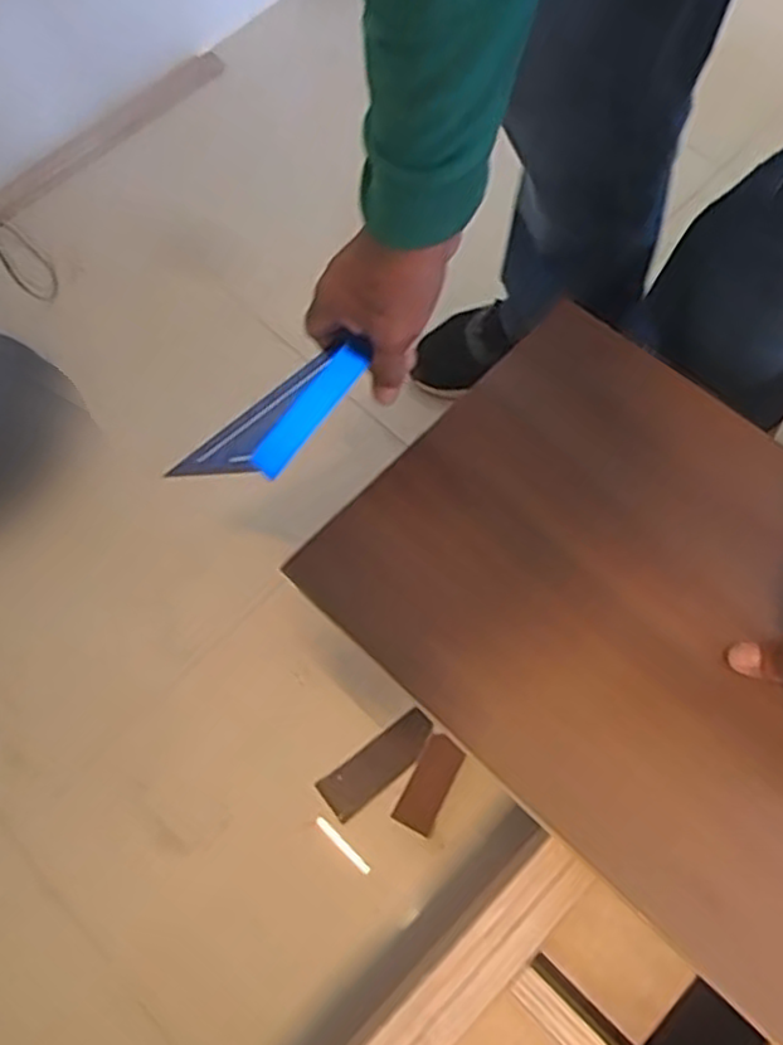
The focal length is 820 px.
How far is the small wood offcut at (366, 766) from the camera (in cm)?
85.2
